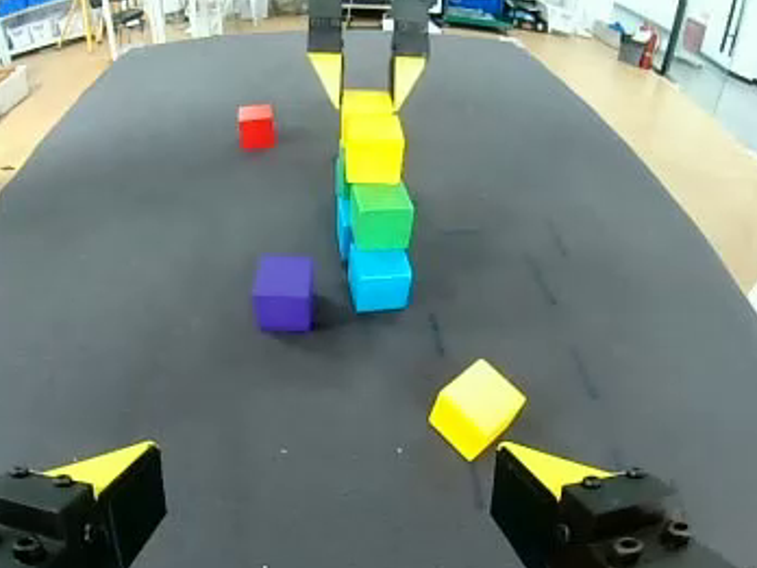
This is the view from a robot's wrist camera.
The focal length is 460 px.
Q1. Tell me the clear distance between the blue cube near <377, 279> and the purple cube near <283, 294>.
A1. Approx. 2.0 cm

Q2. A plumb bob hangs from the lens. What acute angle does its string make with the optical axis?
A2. Approx. 44 degrees

